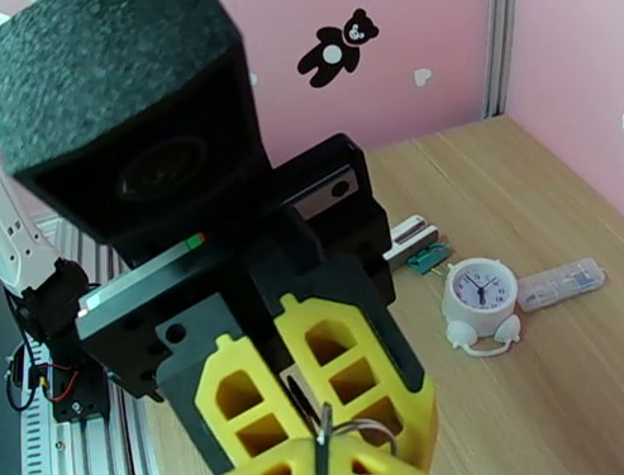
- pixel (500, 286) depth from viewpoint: 58.6 centimetres
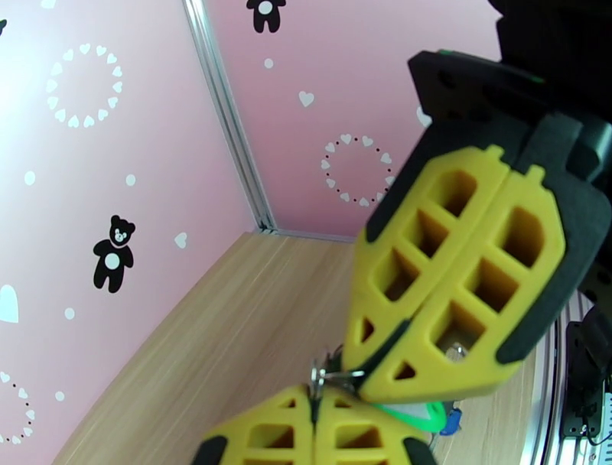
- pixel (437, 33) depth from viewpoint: 42.8 centimetres
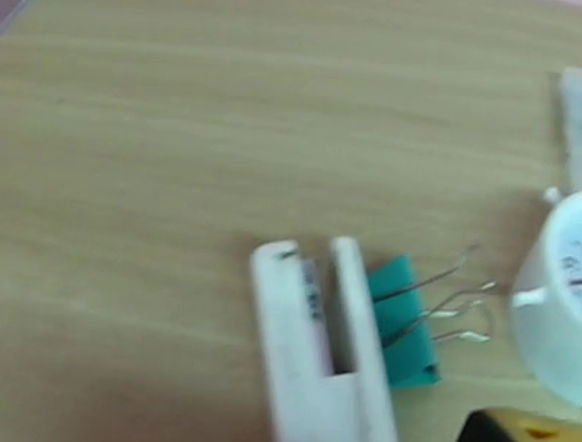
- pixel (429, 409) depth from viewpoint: 22.2 centimetres
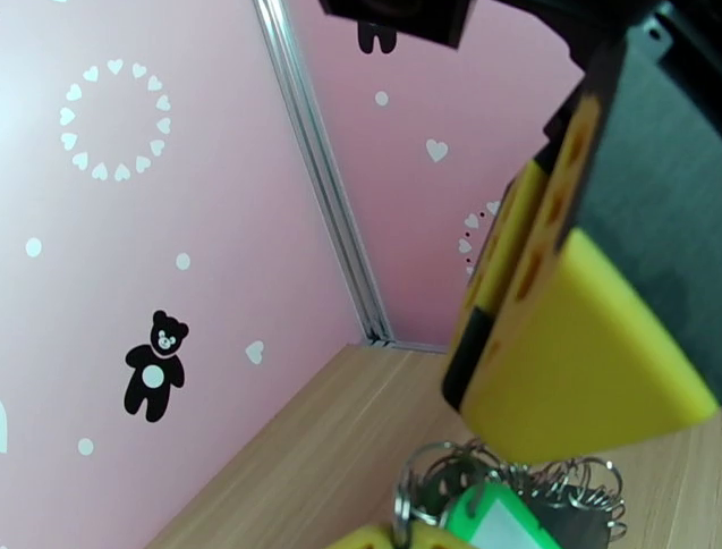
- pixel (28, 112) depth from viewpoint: 44.8 centimetres
